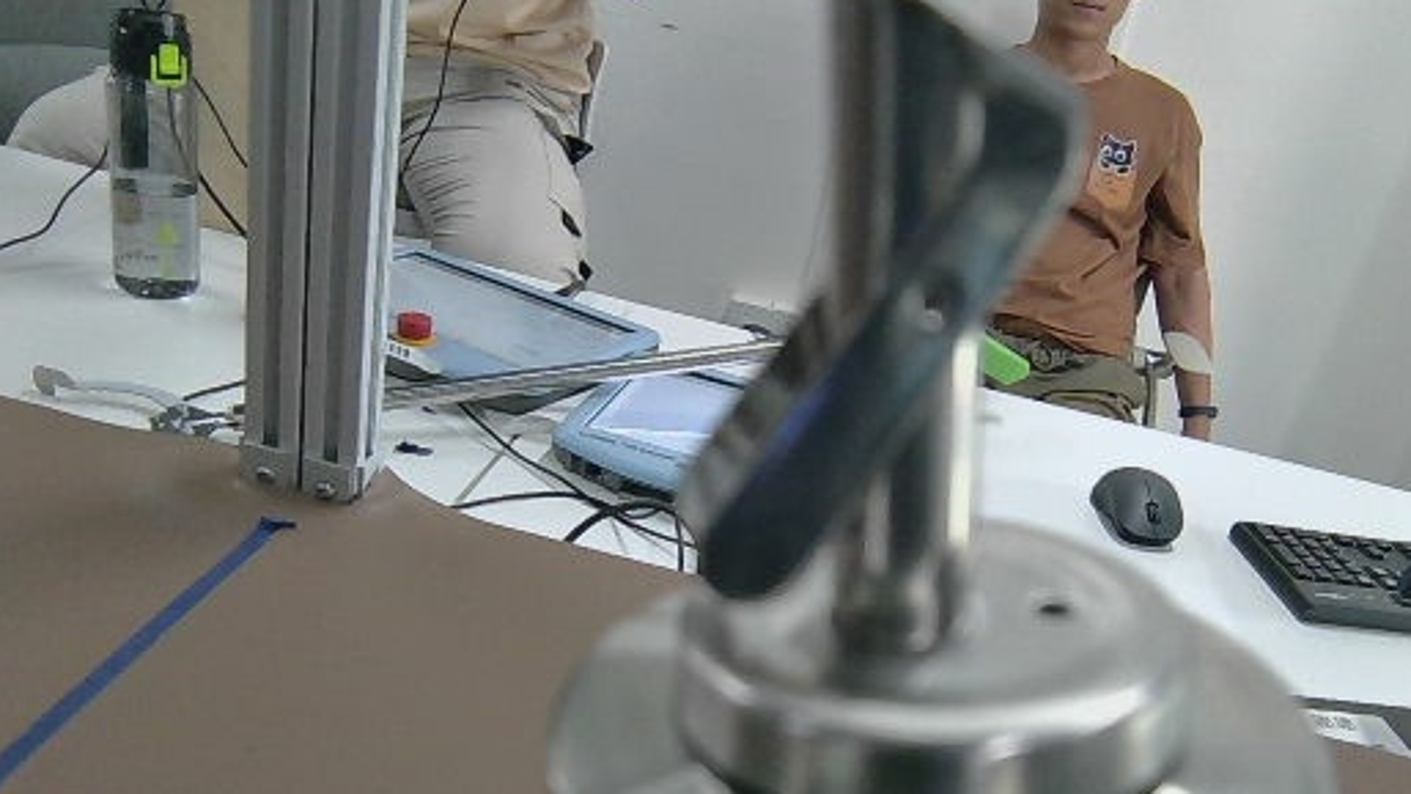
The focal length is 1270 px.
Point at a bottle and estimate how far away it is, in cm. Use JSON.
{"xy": [152, 108], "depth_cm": 104.0}
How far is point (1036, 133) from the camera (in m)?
0.15
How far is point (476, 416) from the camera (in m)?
1.02
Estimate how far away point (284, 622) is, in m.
0.57
